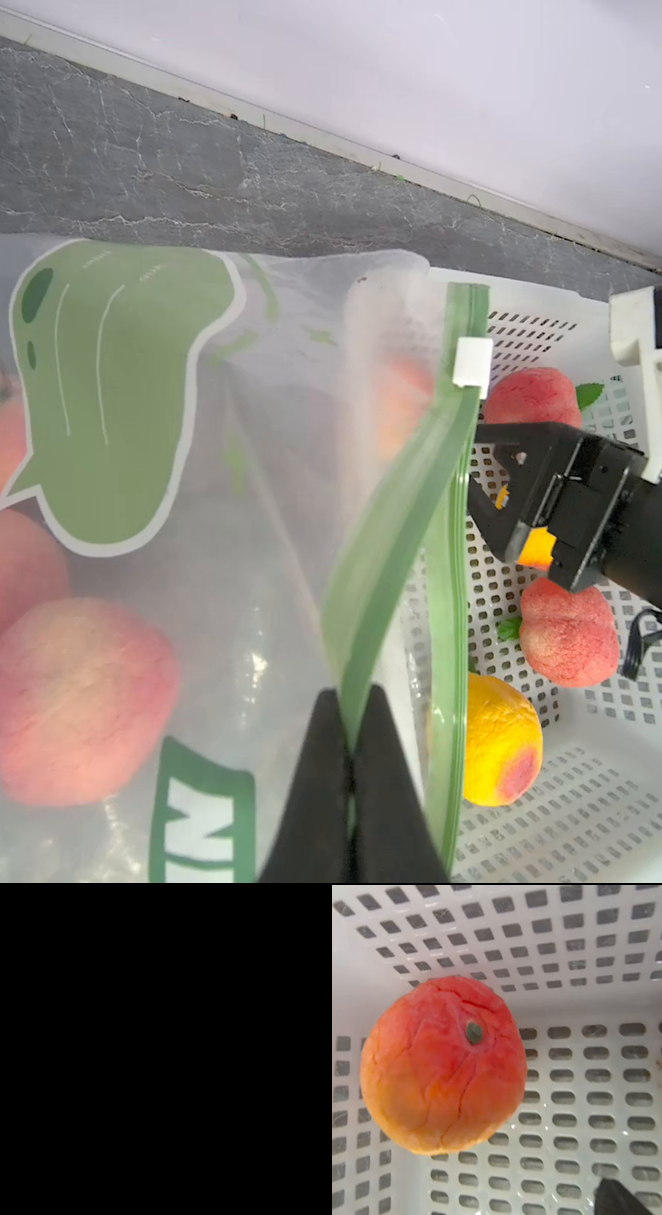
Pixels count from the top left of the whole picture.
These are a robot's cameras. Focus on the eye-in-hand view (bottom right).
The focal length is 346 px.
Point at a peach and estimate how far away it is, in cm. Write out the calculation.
Location: (442, 1062)
Opposite edges: (372, 1116), (515, 1021)
Span in pixels = √((515 − 372)² + (1116 − 1021)²) = 172 px
Real span ≈ 6.3 cm
Depth = focal length × real span ÷ span in pixels = 346 × 6.3 ÷ 172 = 12.7 cm
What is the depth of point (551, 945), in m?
0.129
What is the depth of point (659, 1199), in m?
0.146
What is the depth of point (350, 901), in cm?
11.3
